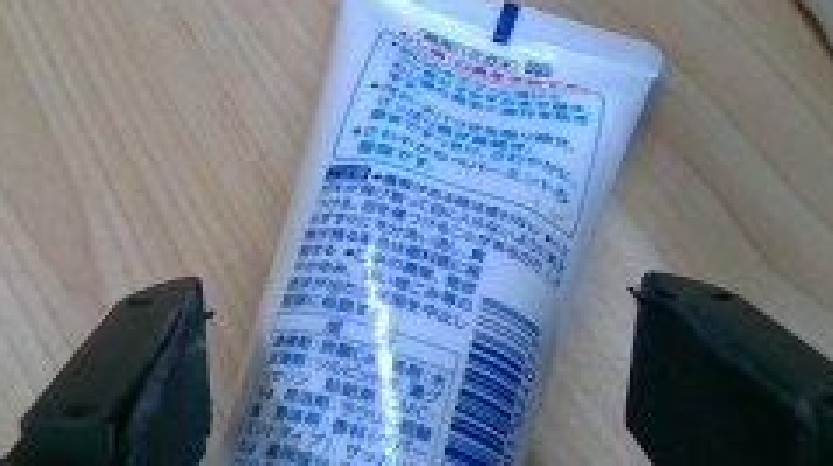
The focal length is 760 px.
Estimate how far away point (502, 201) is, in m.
0.12
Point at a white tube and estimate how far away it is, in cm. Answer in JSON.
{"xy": [432, 310], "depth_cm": 10.6}
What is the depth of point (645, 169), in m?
0.14
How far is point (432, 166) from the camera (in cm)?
11.8
